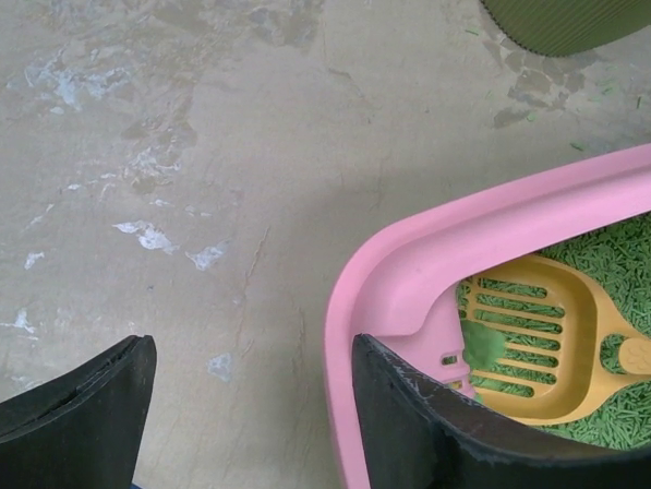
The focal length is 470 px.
gripper has to go left to reach the ribbed olive bin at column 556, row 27? (Y/N) N
Would the gripper still be short of the orange slotted scoop after advancing 30 centimetres in the direction it points? (Y/N) N
If the gripper moves 50 centimetres in the direction it points, is it still short of the ribbed olive bin, or not? (Y/N) N
Give the horizontal offset in the image from the fingertips to the orange slotted scoop. (in cm) 17.3 centimetres right
